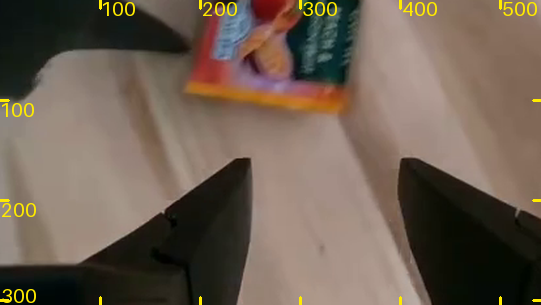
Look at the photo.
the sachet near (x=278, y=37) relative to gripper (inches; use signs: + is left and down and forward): (+1, -1, +4)
